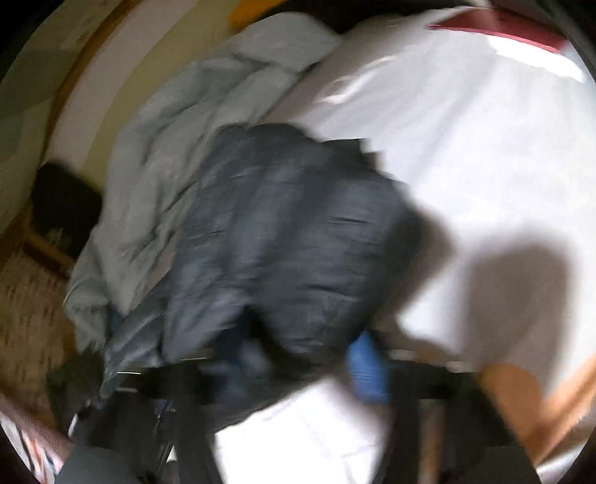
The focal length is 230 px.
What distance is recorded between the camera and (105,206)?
57.8 cm

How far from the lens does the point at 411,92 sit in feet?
0.53

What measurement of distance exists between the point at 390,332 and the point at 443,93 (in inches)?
7.71

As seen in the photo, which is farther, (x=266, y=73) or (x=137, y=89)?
(x=137, y=89)

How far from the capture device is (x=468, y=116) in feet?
0.36

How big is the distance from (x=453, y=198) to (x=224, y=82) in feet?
2.37

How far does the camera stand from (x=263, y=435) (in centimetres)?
11.5

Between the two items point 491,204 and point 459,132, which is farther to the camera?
point 459,132

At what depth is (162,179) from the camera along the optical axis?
18.36 inches

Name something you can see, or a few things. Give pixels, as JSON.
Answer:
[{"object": "jacket", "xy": [291, 231]}]

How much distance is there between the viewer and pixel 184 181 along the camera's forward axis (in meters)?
0.49

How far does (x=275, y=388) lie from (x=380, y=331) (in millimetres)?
59

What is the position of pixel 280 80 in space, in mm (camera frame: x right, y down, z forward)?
(-41, -396, 425)

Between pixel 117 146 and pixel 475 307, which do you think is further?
pixel 117 146

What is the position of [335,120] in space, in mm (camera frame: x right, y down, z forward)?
(43, -150, 231)

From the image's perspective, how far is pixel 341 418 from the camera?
0.09m

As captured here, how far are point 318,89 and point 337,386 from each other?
417 millimetres

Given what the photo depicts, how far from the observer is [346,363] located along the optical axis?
0.11 m
